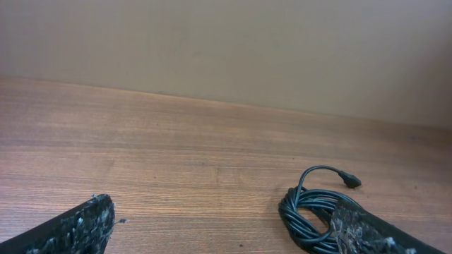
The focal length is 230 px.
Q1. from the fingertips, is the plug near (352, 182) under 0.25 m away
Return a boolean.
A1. False

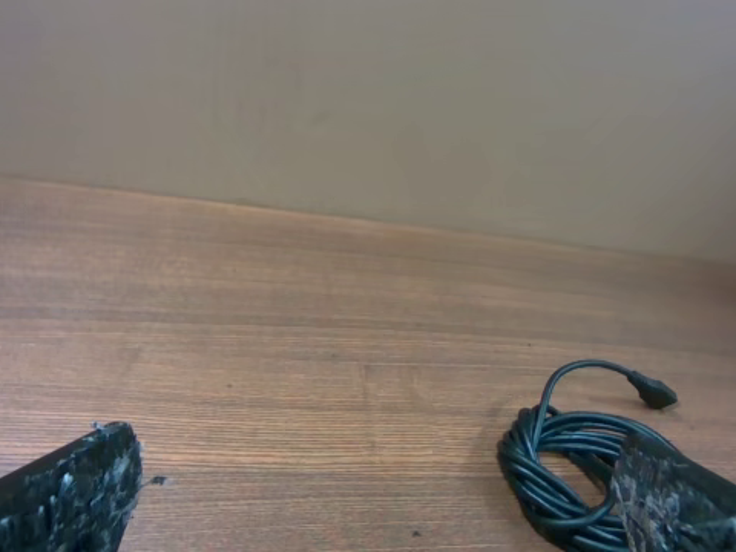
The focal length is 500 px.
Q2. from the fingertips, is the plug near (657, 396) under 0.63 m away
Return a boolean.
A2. True

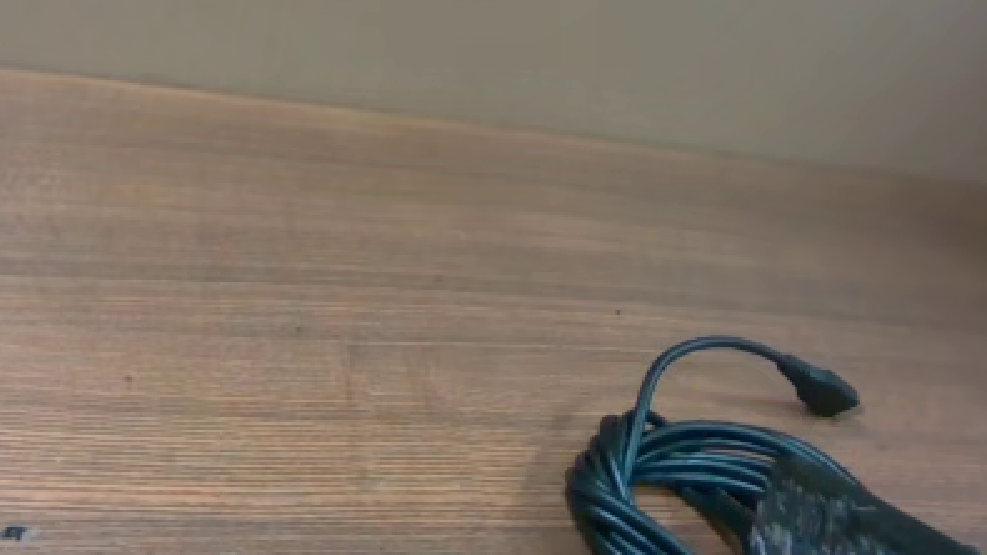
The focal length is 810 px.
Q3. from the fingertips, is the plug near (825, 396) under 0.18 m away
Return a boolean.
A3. False

